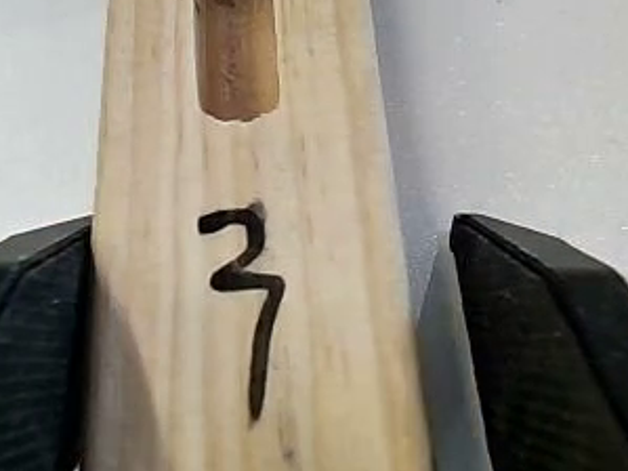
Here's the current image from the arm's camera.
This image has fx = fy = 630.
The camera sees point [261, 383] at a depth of 0.078 m.
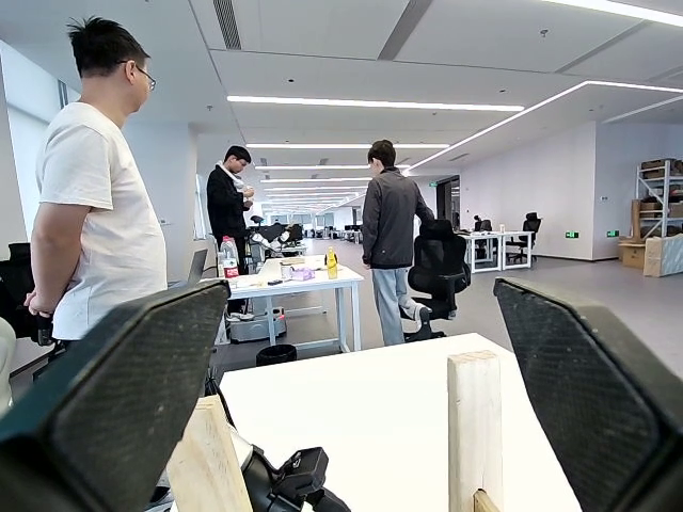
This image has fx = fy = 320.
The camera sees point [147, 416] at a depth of 0.057 m.
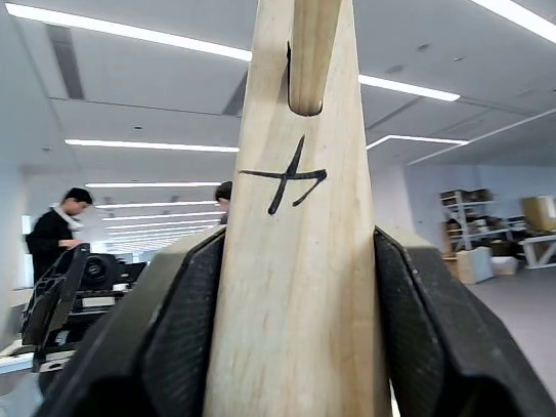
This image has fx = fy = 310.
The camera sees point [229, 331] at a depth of 0.074 m.
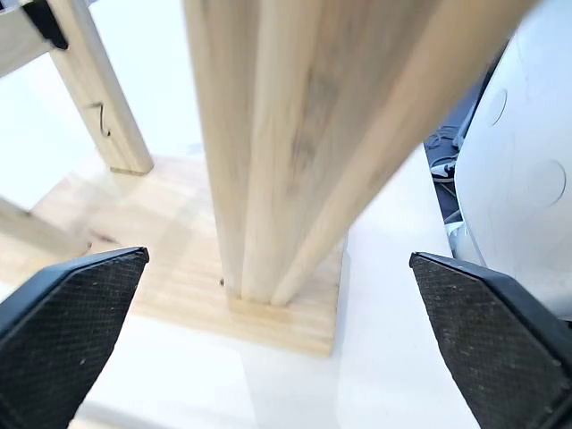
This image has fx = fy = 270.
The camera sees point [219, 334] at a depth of 0.172 m.
